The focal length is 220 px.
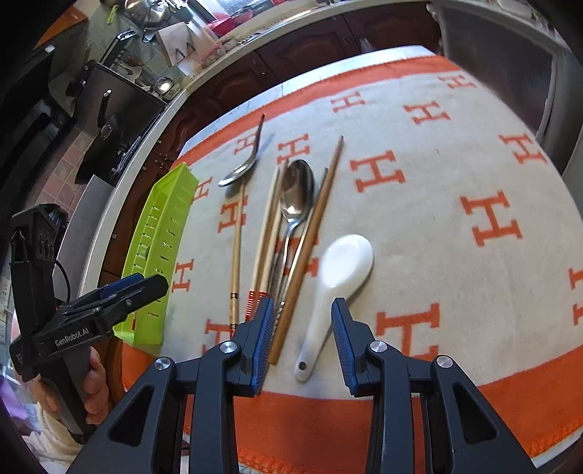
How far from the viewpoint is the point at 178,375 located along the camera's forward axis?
2.44 inches

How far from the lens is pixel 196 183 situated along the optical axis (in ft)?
1.170

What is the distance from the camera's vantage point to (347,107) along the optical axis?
25.7cm

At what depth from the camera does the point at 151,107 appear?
2.174 feet

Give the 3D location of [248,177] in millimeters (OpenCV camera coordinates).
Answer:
(-72, -99, 286)

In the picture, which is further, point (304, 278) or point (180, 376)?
point (304, 278)

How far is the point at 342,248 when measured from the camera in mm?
170

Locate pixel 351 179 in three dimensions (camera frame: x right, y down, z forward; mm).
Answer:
(48, -69, 206)

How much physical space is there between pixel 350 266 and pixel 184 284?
0.728 ft

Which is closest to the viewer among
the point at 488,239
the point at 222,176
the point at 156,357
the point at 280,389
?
the point at 488,239

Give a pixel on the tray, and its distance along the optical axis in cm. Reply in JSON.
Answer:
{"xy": [160, 233], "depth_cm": 27.6}

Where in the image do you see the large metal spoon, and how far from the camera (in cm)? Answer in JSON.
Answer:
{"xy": [297, 193], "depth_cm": 20.6}

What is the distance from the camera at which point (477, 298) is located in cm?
11.6

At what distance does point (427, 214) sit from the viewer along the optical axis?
15.8cm

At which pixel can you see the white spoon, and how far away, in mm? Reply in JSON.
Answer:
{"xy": [346, 263], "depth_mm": 160}

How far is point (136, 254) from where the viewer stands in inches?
12.75

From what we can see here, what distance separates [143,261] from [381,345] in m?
0.410

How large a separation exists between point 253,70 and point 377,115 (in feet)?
2.563

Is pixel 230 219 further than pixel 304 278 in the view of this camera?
Yes

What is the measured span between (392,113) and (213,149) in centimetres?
33.8
